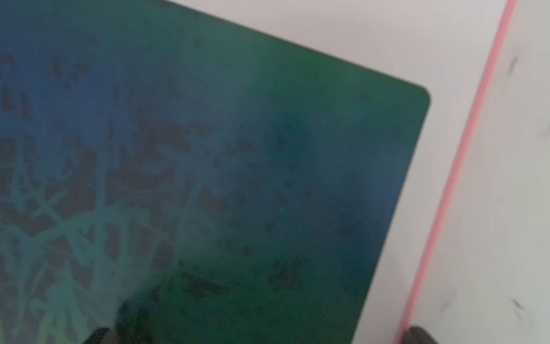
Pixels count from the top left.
**Question:** Given 4.2 centimetres, is the point at column 394, row 288 nearer the camera than that?
**Answer:** Nope

**Question:** How much distance separates the camera from the point at column 262, row 18, in centimetres? Just the number.
**Answer:** 8.7

**Question:** From this vantage point, how far off is the point at column 400, row 238, in centimetres? Just the number.
**Answer:** 9.6

**Question:** what is distance between the point at column 400, row 238 and the point at column 262, row 18
I need it in centimetres. Just the number.
**Answer:** 5.7

**Question:** I'm wondering how far the point at column 461, row 230 is from the point at column 26, row 113. I need it in centimetres. Just the number.
**Answer:** 10.8

**Question:** Depth to the point at column 172, row 76, please. I need it in centimetres. Just the number.
**Answer:** 8.7

